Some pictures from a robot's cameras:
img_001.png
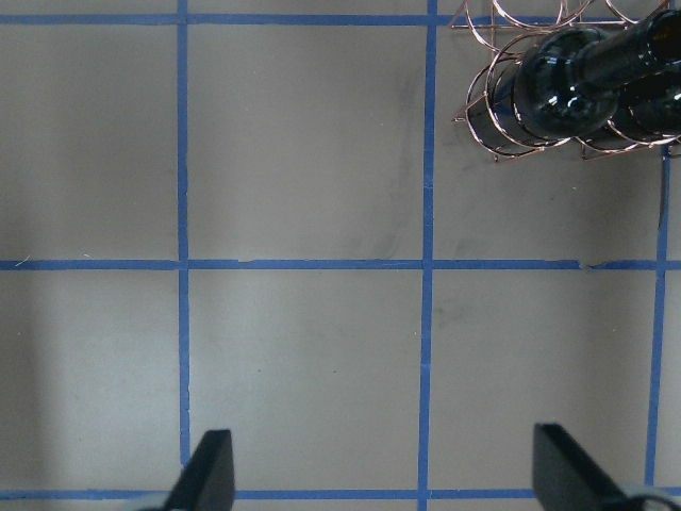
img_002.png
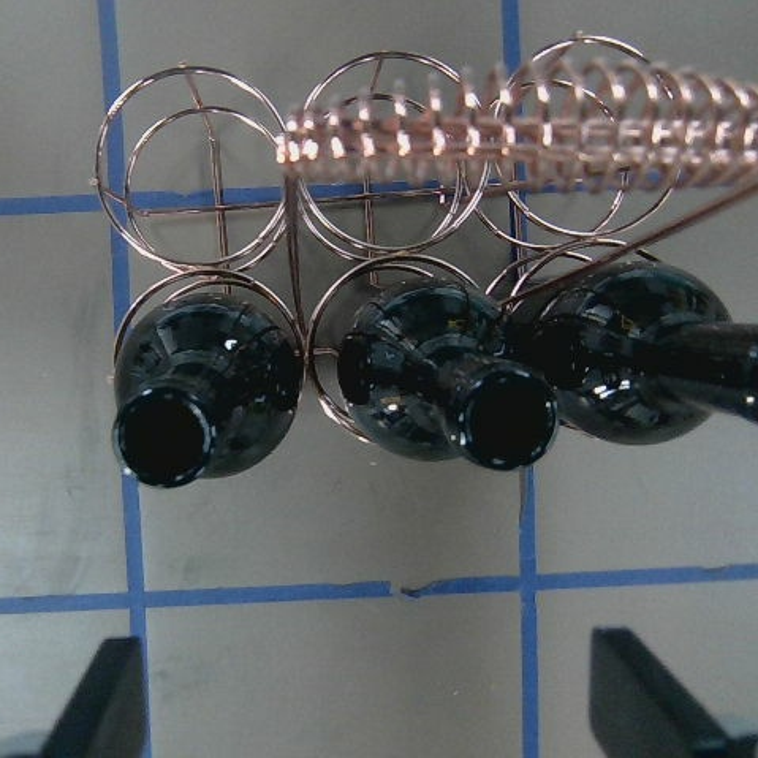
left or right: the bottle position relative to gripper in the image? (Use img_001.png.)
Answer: Right
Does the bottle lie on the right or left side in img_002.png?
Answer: Left
